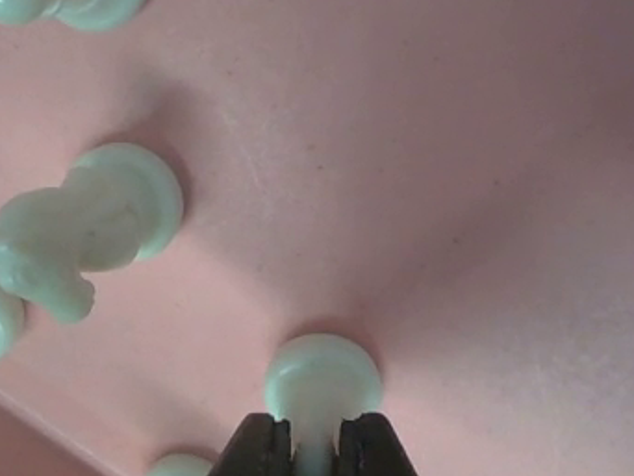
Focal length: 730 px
Less than 15 centimeters from the camera: is that where pixel [386, 273] is? Format: JSON Answer: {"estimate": true}
Estimate how far from the lens pixel [191, 58] is. (in cm) A rough figure will do. Format: JSON Answer: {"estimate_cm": 10}
How distant is pixel [386, 273] from pixel [106, 156], in cm? A rough figure will do. Format: JSON Answer: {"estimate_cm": 4}
Can you tell how far pixel [65, 158] is from the camera, in cm? A rough figure will do. Format: JSON Answer: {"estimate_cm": 11}
How far back from the lens is pixel [631, 125], in cm? A rough figure will do. Format: JSON Answer: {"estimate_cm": 9}
At what distance from the camera does pixel [475, 343] appear, in cm? A rough figure will do. Format: JSON Answer: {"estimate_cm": 11}
Give an estimate of the distance between pixel [631, 421] and pixel [631, 125]. (in cm) A rough figure will do. Format: JSON Answer: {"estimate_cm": 4}
